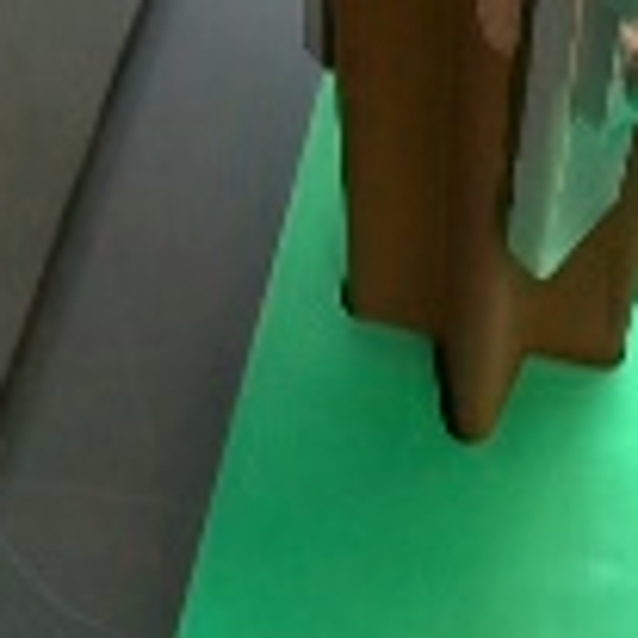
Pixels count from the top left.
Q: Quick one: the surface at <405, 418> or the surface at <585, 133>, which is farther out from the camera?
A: The surface at <405, 418>
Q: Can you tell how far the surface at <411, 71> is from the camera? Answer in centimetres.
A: 14.6 centimeters
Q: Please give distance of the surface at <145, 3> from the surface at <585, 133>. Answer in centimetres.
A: 22.4 centimeters
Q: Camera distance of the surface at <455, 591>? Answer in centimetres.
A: 16.5 centimeters
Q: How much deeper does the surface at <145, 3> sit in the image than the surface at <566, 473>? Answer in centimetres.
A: 14.6 centimeters
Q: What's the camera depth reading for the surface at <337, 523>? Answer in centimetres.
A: 17.3 centimeters
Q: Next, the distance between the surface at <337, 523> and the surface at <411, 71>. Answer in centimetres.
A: 6.2 centimeters
